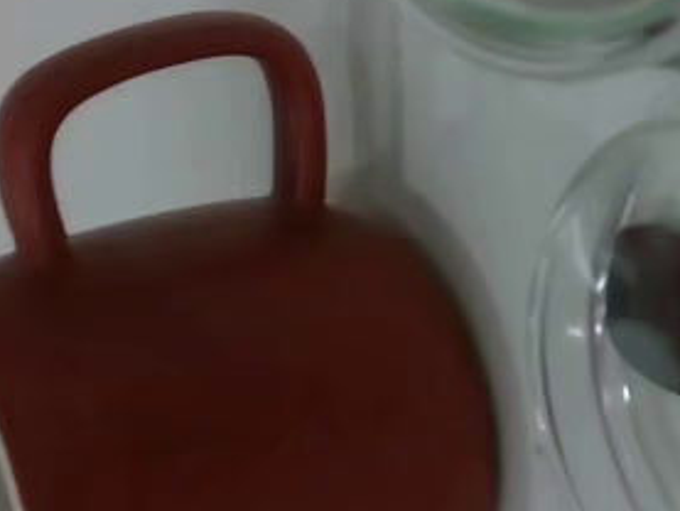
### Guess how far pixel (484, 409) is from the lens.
263 millimeters.

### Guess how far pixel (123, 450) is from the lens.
230 millimeters.

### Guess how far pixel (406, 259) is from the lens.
272 millimeters.

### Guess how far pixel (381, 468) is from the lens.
248 millimeters.

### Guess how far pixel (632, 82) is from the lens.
222 millimeters.

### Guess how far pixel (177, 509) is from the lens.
231 millimeters.

